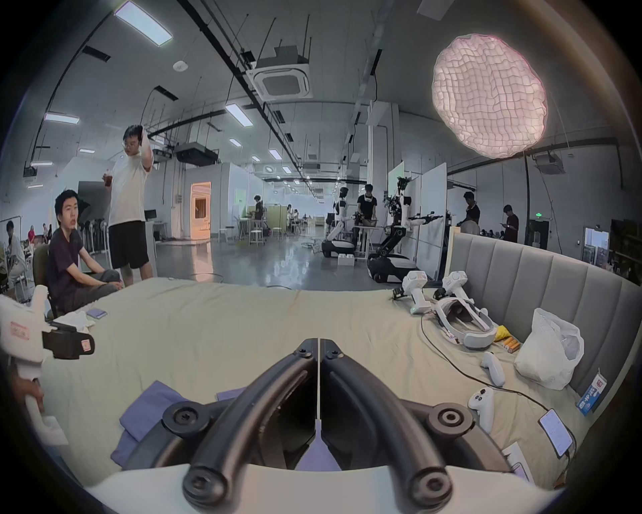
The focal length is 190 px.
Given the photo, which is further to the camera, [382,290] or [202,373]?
[382,290]

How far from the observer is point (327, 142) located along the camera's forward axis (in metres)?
6.573

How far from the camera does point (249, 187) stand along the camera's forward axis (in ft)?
22.126

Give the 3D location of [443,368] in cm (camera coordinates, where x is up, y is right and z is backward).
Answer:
(-31.3, 34.6, -40.4)

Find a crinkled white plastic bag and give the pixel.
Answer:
(551, 352)

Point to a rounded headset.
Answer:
(463, 321)

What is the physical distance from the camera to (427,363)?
0.437m

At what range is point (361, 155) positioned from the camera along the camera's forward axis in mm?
6234

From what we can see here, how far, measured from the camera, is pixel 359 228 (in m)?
4.102

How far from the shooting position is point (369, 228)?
384.5 cm

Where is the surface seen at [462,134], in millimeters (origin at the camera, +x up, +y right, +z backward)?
(821, 943, -851)

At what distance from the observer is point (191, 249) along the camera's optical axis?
14.665 ft

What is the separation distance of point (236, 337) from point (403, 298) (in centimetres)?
78.1

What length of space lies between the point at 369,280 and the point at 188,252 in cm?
442.7

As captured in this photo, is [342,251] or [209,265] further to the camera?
[342,251]

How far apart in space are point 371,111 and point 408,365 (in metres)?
4.722

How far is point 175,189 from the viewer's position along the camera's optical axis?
5.428 m

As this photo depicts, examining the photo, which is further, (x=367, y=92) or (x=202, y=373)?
(x=367, y=92)

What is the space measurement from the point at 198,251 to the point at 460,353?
17.471 feet

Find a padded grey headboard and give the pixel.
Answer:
(542, 275)
